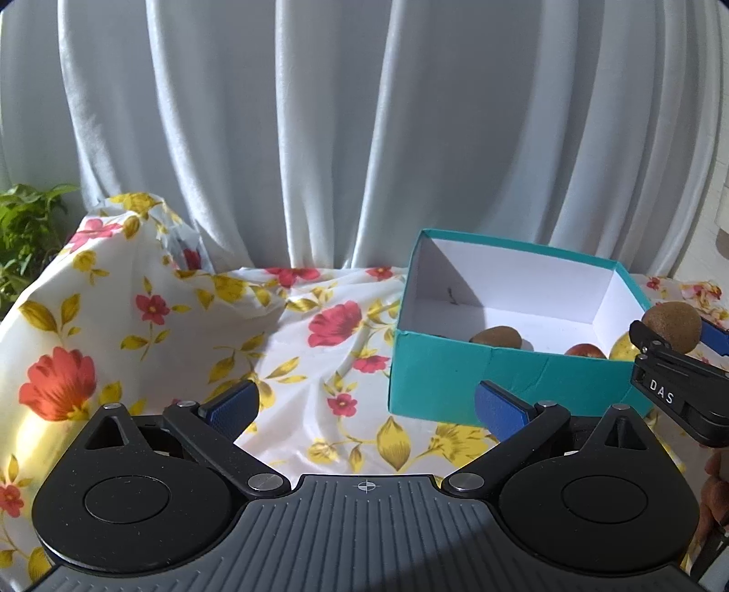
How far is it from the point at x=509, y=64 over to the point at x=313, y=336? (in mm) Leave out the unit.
459
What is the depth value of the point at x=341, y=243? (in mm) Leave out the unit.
509
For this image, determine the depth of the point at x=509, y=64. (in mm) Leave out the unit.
358
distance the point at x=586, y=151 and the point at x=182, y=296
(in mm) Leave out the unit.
621
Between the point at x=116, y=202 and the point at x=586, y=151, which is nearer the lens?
point at x=116, y=202
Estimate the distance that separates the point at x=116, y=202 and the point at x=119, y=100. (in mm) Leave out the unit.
170
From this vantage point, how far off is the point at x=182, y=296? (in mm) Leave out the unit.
367
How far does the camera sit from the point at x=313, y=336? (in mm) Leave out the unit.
414
